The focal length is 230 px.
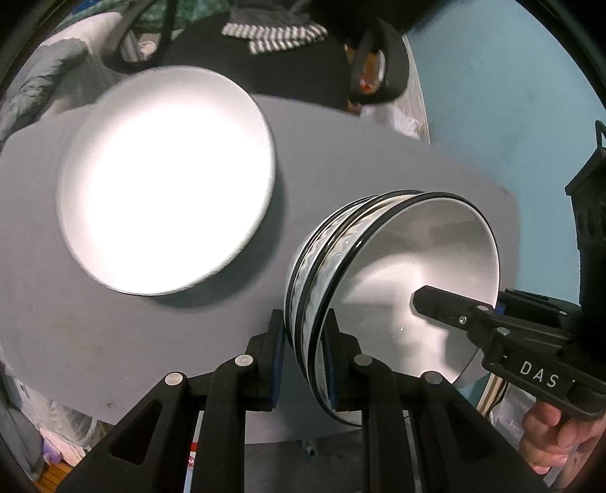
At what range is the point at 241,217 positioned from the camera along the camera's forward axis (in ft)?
0.482

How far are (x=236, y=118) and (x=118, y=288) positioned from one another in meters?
0.147

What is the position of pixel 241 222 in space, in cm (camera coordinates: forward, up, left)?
(14.6, 2.2, 3.9)

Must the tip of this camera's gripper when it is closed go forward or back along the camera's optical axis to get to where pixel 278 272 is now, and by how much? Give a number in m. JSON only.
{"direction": "forward", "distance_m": 0.068}

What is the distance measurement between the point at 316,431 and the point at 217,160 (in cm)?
30.3

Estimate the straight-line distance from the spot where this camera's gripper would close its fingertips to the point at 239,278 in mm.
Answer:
80

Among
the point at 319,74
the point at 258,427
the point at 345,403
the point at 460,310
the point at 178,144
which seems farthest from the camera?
the point at 319,74

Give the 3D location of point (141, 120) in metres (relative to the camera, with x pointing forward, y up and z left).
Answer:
(0.137, 0.114, 0.136)

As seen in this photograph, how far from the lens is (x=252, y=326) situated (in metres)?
0.196

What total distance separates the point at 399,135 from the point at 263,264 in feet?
0.673

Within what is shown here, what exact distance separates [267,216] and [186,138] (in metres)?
0.099

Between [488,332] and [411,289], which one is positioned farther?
[411,289]

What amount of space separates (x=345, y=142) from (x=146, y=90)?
19.0 centimetres

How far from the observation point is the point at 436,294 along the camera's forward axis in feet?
0.381

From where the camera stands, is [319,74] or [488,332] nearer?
[488,332]

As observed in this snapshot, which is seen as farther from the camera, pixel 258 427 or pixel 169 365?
pixel 258 427

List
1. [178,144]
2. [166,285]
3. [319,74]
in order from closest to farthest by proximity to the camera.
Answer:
[166,285] < [178,144] < [319,74]

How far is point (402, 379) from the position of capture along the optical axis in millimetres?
66

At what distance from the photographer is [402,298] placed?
0.457ft

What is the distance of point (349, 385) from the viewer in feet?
0.218

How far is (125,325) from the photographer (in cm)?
16.3

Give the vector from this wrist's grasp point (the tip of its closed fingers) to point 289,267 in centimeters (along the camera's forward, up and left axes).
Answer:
(7.0, 2.5, 1.0)

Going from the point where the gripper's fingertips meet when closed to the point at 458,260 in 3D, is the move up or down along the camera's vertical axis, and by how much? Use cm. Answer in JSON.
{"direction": "up", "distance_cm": 3.2}

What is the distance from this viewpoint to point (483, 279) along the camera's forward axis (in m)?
0.105

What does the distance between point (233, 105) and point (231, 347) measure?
0.202m

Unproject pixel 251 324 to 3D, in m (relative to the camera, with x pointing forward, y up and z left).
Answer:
(0.195, -0.060, 0.044)

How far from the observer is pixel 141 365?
16.8cm
